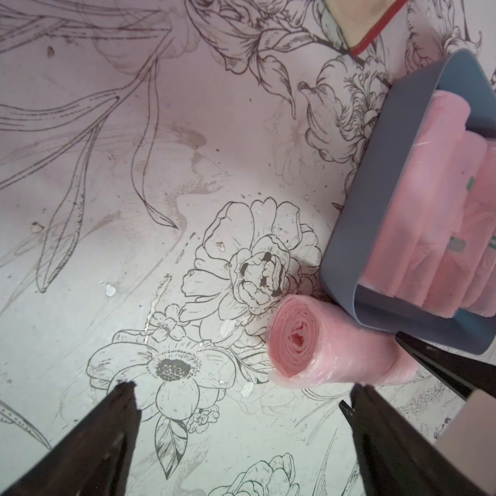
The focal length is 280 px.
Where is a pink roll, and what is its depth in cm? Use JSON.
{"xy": [322, 348], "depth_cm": 17.0}
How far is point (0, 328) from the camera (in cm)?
13.1
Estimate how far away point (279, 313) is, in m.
0.21
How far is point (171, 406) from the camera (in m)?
0.18
